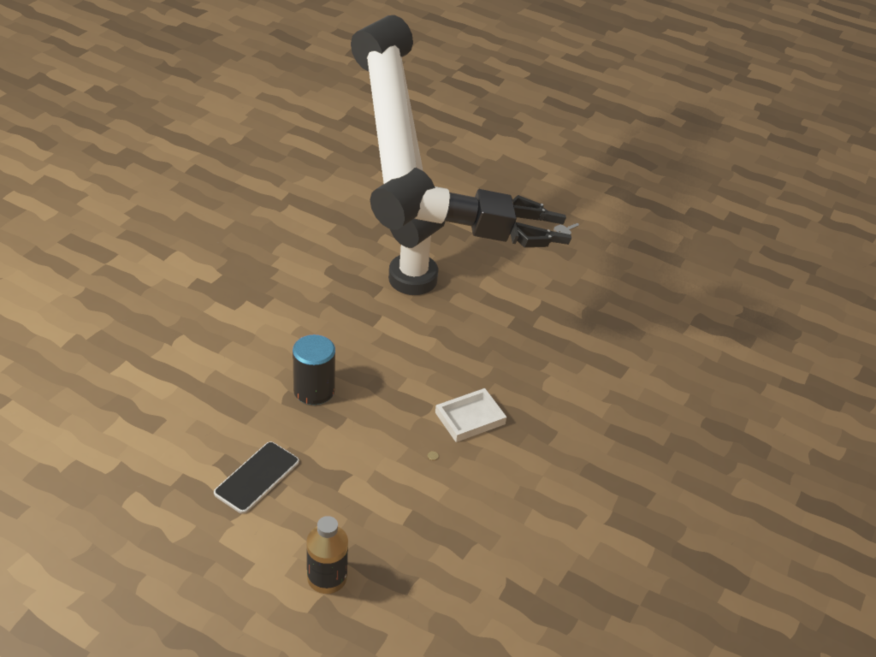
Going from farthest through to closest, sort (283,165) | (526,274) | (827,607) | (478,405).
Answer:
(283,165), (526,274), (478,405), (827,607)

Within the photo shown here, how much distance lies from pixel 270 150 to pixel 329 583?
3.876ft

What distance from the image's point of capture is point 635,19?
3151mm

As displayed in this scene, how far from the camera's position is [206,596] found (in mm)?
1725

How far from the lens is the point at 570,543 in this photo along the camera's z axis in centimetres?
184.6

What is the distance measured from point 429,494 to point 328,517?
0.262m

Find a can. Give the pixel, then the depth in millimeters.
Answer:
(314, 369), 1956 millimeters

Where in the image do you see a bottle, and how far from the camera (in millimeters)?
(327, 556), 1679 millimeters

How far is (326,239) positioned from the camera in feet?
7.742

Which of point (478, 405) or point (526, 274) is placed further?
point (526, 274)

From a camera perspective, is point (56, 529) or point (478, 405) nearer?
point (56, 529)

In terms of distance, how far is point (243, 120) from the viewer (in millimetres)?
2655

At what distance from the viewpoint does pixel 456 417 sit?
6.635 ft

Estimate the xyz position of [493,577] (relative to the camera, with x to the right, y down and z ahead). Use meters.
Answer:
(0.087, 0.391, 1.788)

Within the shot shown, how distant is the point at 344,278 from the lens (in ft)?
7.468

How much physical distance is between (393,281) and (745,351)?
0.699 m

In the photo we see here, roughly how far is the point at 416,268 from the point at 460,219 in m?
0.369

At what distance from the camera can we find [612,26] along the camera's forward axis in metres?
3.113

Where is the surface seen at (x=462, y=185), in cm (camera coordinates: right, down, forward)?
(5.4, -31.9, 253.2)
